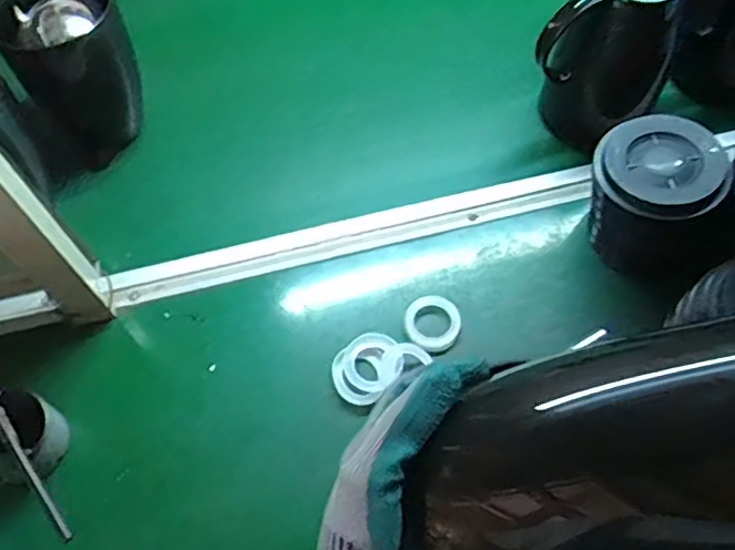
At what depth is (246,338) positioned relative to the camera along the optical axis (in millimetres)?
737

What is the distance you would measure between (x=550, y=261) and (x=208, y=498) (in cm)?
43.8

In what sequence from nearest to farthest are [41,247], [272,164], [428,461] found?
[428,461] < [41,247] < [272,164]

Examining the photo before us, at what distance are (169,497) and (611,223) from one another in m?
0.544

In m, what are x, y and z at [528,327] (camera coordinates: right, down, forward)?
(0.169, 0.056, 0.721)

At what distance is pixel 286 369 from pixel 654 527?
18.90 inches

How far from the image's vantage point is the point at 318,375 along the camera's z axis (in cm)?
73.1

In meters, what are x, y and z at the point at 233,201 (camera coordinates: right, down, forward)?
(-0.176, -0.097, 0.894)

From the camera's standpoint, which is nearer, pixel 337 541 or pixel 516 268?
pixel 337 541

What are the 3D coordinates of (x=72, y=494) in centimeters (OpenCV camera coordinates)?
(-29.0, 21.6, 67.3)

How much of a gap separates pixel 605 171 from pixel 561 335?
174 mm

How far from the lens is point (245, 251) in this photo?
2.499ft

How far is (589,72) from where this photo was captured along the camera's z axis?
2.695 ft

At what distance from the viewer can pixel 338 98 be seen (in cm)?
95.9

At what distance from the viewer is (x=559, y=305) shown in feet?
2.384

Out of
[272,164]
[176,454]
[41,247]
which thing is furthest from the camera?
[272,164]

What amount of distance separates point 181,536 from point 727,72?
854mm

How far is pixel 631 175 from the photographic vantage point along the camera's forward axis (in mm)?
651

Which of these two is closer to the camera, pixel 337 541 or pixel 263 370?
pixel 337 541

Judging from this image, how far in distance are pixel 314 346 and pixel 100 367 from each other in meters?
0.224

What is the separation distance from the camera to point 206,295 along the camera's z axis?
739 mm

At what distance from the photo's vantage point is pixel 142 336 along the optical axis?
0.730 metres
